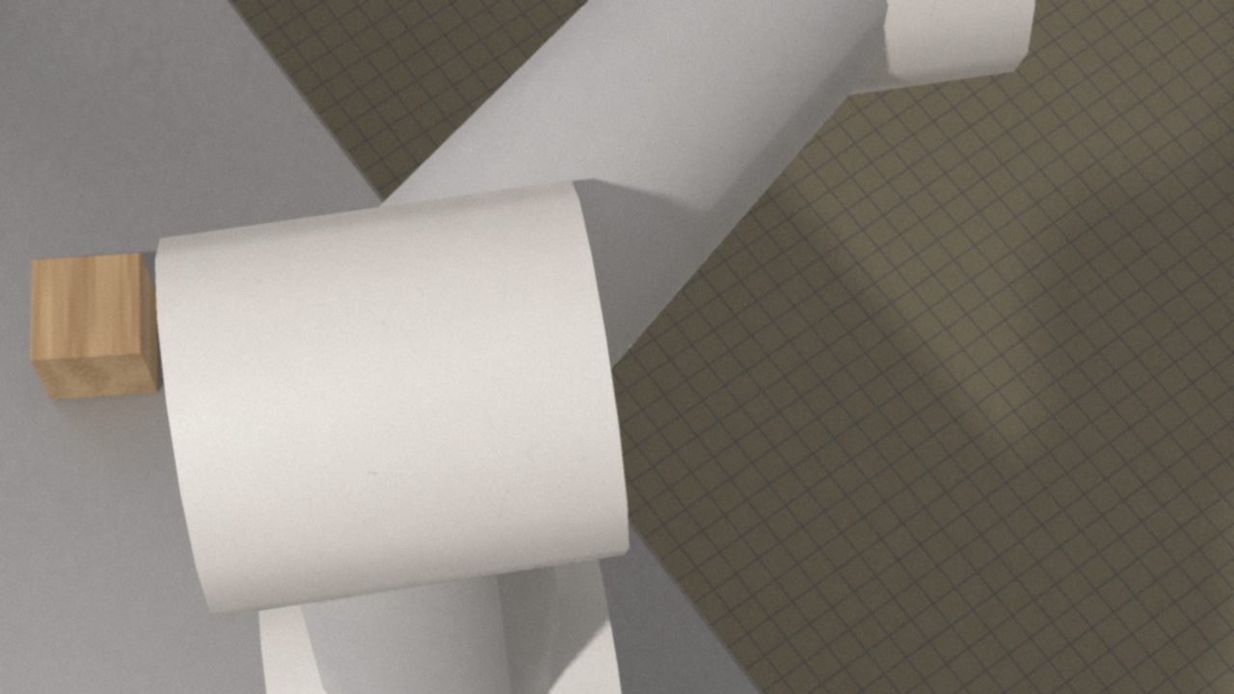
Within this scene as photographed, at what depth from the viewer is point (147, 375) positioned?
3.770ft

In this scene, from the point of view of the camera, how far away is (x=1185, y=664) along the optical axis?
1858 millimetres

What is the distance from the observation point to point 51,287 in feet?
3.727

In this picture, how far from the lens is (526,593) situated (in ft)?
2.660

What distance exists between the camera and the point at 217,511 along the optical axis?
70.0cm

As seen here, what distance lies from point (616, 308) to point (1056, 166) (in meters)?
1.289

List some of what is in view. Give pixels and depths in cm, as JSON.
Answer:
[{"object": "cube", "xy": [93, 326], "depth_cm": 112.9}]

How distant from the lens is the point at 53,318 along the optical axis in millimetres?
1131

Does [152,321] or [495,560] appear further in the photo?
[152,321]

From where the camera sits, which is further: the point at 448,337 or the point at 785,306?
the point at 785,306

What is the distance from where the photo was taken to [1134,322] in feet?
6.413

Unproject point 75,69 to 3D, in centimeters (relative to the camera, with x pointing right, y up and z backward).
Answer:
(-24.7, 12.7, -122.8)

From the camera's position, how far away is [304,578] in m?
0.721

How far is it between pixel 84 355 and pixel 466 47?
946 mm

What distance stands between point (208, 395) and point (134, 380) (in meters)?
0.469

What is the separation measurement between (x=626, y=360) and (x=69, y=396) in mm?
813

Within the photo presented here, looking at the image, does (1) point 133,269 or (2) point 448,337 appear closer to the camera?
(2) point 448,337

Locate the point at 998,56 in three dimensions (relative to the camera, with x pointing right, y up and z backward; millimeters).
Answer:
(126, 96, -890)
